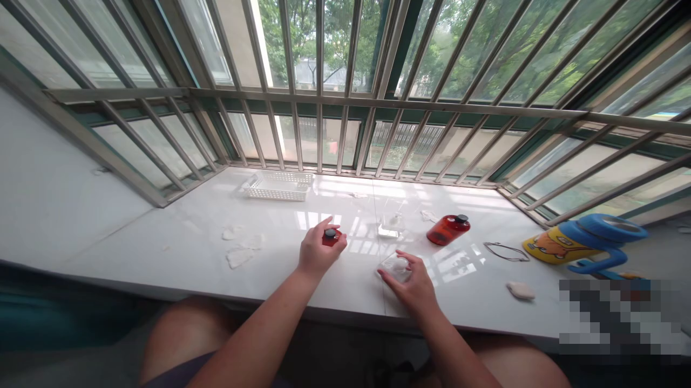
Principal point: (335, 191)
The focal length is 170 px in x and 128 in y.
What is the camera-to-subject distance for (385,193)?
750mm

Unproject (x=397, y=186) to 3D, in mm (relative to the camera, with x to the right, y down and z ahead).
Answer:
(303, -34, 809)

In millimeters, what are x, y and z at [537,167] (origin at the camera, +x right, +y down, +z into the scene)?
(882, -140, 721)

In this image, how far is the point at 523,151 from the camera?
0.722 metres

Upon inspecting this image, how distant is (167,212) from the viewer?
61.1 centimetres

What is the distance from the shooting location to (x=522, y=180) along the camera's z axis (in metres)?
0.778

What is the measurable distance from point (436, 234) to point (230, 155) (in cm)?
108.2

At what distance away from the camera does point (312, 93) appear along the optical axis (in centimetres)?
59.3

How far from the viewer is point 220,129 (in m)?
0.803

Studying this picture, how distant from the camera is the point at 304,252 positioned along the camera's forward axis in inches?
14.35

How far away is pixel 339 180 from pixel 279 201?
325 mm

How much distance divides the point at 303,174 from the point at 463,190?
31.37 inches

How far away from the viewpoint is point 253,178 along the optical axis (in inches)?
28.27

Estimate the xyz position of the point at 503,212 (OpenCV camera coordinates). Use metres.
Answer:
(0.780, 0.126, 0.768)

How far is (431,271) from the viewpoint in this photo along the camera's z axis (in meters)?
1.348

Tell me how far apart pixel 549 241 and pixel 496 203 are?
376 mm
